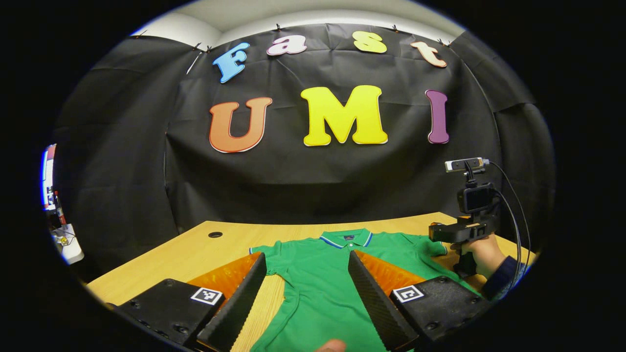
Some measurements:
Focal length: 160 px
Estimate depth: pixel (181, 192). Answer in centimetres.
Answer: 60.8 centimetres
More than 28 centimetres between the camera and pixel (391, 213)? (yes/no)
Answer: yes
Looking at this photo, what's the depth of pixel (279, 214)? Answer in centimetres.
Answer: 61.3 centimetres
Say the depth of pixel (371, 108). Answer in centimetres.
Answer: 53.3 centimetres
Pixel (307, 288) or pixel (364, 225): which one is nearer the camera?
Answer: pixel (307, 288)
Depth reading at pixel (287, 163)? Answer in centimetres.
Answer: 58.5 centimetres
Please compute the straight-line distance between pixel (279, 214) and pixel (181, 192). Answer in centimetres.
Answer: 55.8 centimetres
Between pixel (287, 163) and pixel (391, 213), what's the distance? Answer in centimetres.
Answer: 49.0 centimetres
